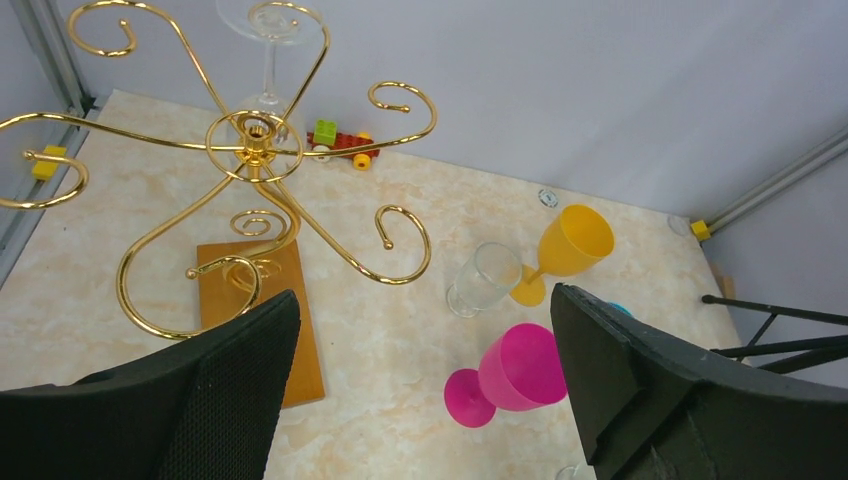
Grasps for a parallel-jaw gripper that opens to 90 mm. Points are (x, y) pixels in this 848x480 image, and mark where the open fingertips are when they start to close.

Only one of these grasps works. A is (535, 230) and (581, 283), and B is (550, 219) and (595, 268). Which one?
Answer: B

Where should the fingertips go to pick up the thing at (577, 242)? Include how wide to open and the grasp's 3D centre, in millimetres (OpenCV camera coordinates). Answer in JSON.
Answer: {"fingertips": [[541, 227], [586, 275]], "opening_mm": 90, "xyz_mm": [186, 15, 606]}

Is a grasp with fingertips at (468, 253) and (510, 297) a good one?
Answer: Yes

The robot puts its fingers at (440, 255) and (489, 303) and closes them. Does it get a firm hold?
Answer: No

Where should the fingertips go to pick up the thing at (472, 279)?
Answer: [[463, 253], [512, 299]]

